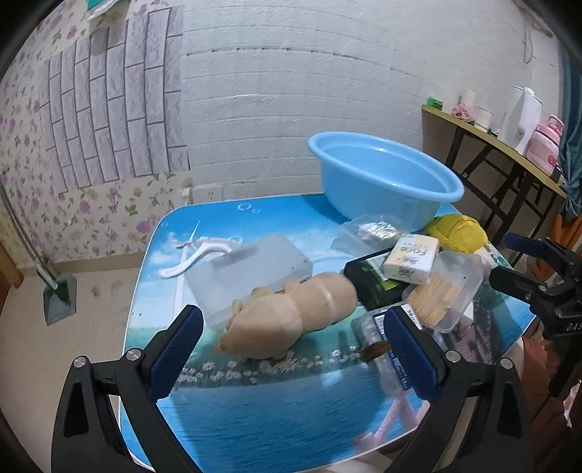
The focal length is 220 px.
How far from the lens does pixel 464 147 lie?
701mm

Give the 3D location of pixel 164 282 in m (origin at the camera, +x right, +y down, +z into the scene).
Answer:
(-0.142, 0.044, 0.217)

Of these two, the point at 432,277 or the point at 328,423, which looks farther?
the point at 432,277

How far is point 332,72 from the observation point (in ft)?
1.830

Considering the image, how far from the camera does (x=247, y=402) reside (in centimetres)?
13.7

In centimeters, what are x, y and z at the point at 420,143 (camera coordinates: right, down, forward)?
(56.7, -44.2, 79.8)

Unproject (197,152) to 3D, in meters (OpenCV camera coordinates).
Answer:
(-0.316, -0.303, 0.652)

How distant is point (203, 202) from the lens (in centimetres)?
78.4

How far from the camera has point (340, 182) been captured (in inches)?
10.88

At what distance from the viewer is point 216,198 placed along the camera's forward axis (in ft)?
2.590

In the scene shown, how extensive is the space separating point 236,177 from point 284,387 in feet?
2.375

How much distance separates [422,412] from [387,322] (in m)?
0.123

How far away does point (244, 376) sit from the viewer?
154 millimetres

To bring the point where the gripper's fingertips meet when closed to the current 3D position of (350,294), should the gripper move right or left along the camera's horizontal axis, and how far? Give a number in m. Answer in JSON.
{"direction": "right", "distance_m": 0.048}

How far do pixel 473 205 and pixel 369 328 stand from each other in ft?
5.367

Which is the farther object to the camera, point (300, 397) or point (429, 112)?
point (429, 112)

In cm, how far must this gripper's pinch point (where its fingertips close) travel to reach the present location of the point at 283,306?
3.1

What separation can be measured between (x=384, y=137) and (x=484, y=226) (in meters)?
1.302

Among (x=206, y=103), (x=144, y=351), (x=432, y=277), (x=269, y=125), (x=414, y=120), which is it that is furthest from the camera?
(x=414, y=120)

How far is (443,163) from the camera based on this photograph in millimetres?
888

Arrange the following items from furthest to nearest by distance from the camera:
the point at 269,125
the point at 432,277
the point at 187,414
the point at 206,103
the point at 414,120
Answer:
the point at 414,120 → the point at 269,125 → the point at 206,103 → the point at 432,277 → the point at 187,414

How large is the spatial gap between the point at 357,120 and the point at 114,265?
4.105ft

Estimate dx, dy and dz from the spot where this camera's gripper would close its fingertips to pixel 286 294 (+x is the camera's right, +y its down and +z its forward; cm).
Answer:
(-0.4, 0.5, 3.8)

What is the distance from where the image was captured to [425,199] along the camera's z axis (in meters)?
0.213

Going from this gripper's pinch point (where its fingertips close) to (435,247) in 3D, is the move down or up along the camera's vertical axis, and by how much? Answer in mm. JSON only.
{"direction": "up", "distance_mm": 31}

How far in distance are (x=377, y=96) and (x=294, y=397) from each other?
87.1cm

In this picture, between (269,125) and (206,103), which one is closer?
(206,103)
